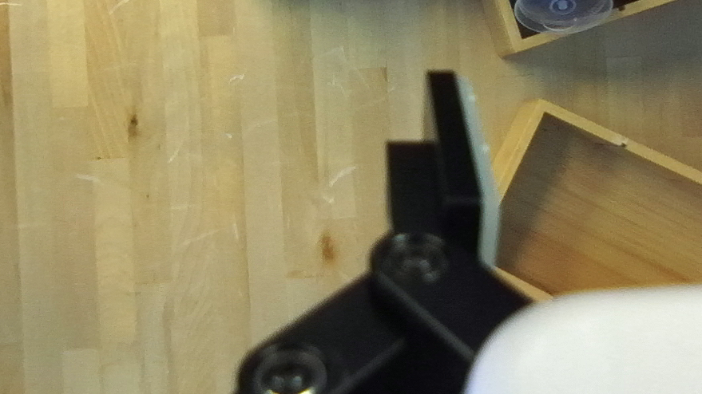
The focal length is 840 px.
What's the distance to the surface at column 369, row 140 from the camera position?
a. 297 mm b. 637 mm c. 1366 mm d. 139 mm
b.

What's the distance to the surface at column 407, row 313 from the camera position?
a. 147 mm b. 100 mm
b.

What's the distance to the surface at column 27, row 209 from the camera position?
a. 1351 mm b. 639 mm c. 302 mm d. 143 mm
b.

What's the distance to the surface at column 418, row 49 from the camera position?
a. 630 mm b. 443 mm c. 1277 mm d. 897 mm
a.

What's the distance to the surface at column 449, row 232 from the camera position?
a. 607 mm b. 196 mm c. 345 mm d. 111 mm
d.

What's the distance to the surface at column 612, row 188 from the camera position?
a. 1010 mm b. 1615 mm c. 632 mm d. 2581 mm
c.

